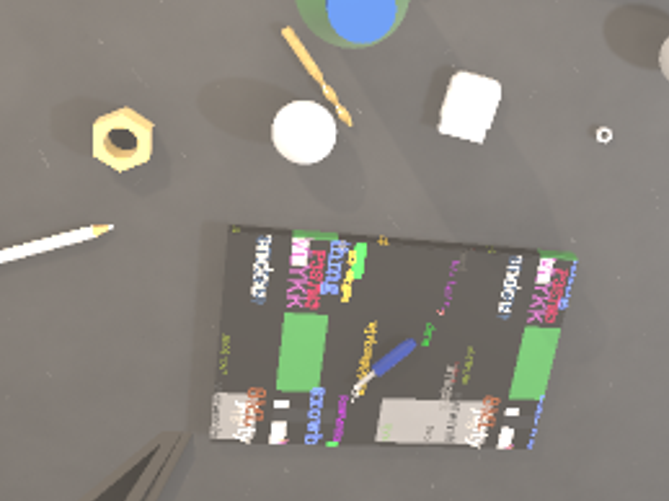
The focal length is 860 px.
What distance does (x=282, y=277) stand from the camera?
0.60m

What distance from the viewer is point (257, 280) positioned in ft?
1.96

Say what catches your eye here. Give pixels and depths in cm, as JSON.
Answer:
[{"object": "ball", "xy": [303, 132], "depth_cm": 52.5}]

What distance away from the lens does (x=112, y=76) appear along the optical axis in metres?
0.54

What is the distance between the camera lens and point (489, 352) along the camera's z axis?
63.4 cm

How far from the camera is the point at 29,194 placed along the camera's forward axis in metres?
0.57

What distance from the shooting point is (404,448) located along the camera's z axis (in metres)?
0.68
